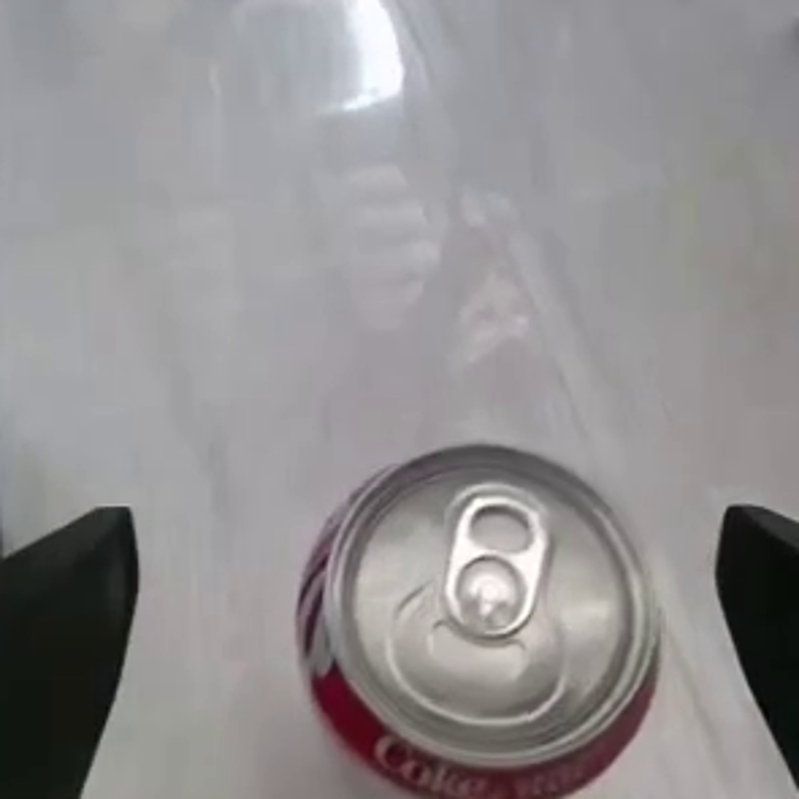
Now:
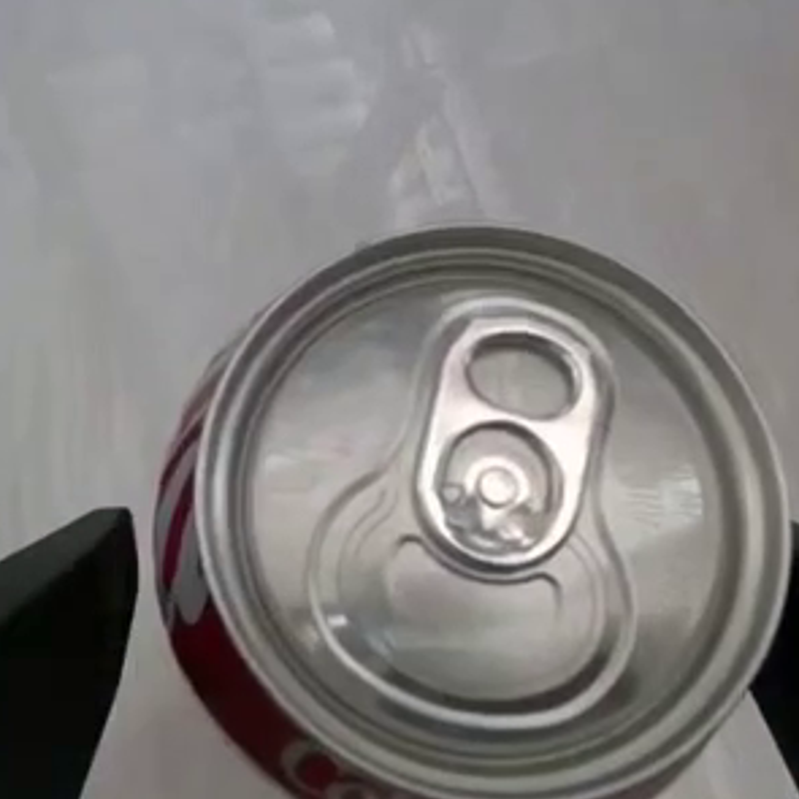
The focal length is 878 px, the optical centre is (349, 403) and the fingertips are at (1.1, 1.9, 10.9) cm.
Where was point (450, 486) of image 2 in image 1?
[463, 592]
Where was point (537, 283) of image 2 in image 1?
[513, 474]
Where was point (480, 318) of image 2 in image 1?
[479, 496]
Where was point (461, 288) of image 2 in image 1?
[469, 478]
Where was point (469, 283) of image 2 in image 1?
[474, 474]
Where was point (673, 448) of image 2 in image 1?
[590, 568]
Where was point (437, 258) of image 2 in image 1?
[454, 462]
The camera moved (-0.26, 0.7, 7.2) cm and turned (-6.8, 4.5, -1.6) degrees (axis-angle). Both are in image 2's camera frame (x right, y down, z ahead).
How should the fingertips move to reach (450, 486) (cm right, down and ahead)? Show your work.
Match in image 1: (463, 592)
Lens distortion: small
Corrected for the turn = (463, 592) rotated by (6.8, -4.5, 1.6) degrees = (388, 486)
Shift in x = 388 - 450 = -62 px
Pixels from centre = 388 - 349 = 39 px
Depth = (focal length * move right - pixels from centre * move ahead) / shift = (878 * (-0.26) - 39 * 7.2) / (-62) = (-228.28 - 280.8) / (-62) = -509.08 / (-62) = 8.2 cm
Right of the camera = (x - centre x) * depth / focal length = (450 - 349) * 8.2 / 878 = 0.9 cm
Down from the camera = (y - centre y) * depth / focal length = (486 - 403) * 8.2 / 878 = 0.8 cm
Offset = (right, down, depth) - fingertips = (0.9, 0.8, 8.2) - (1.1, 1.9, 10.9) = (-0.2, -1.1, -2.7) cm
Between the fingers? no
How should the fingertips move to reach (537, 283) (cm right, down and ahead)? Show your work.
Match in image 1: (513, 474)
Lens distortion: small
Corrected for the turn = (513, 474) rotated by (6.8, -4.5, 1.6) degrees = (442, 373)
Shift in x = 442 - 537 = -95 px
Pixels from centre = 442 - 349 = 93 px
Depth = (focal length * move right - pixels from centre * move ahead) / shift = (878 * (-0.26) - 93 * 7.2) / (-95) = (-228.28 - 669.6) / (-95) = -897.88 / (-95) = 9.5 cm
Right of the camera = (x - centre x) * depth / focal length = (537 - 349) * 9.5 / 878 = 2.0 cm
Down from the camera = (y - centre y) * depth / focal length = (283 - 403) * 9.5 / 878 = -1.3 cm
Offset = (right, down, depth) - fingertips = (2.0, -1.3, 9.5) - (1.1, 1.9, 10.9) = (0.9, -3.2, -1.4) cm
Between the fingers? no
